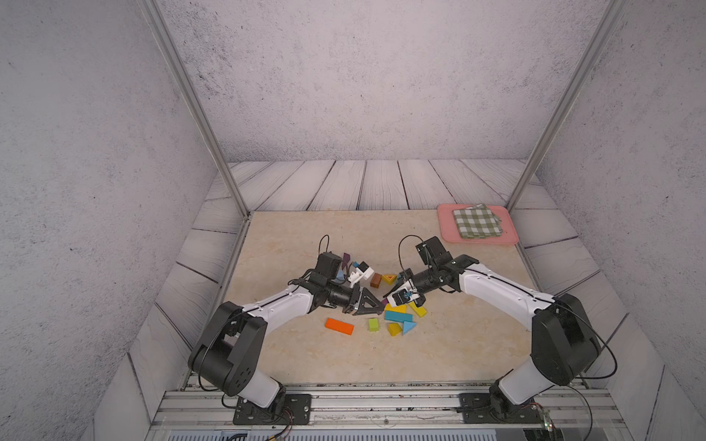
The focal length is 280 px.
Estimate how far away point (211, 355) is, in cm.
45.2
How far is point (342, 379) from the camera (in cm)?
80.4
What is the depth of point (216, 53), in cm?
80.4
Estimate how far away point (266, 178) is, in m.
1.143
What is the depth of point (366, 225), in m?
1.206
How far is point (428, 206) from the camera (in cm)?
125.8
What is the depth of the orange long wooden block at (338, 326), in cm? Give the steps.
Actual size ≈ 9.4 cm
Opposite edges: (325, 322), (352, 330)
Size in the image = √((352 − 325)² + (330 − 322)²) = 28 px
Distance from the camera = focal length × actual size / size in the image = 280 × 9.4 / 28 = 94.0 cm
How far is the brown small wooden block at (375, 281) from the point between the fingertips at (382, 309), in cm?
22.6
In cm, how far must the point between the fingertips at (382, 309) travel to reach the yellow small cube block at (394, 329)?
14.4
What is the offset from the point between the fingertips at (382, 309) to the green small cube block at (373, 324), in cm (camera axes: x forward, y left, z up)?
10.8, 1.9, -7.7
